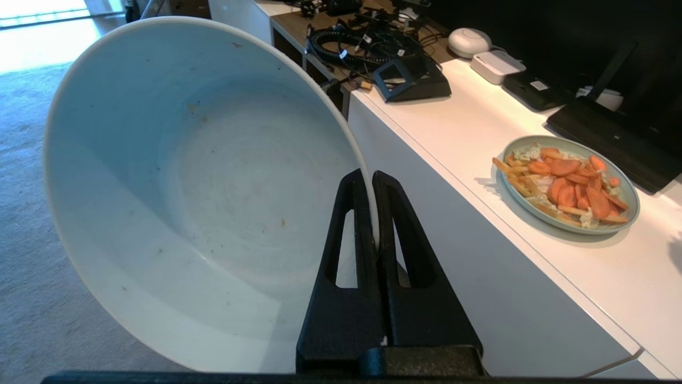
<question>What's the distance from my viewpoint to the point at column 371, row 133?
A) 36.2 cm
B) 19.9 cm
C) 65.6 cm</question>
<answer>C) 65.6 cm</answer>
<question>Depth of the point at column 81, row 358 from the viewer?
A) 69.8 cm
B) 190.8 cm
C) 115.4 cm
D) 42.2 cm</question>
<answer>A) 69.8 cm</answer>
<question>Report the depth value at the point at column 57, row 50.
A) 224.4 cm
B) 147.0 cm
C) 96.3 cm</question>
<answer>B) 147.0 cm</answer>
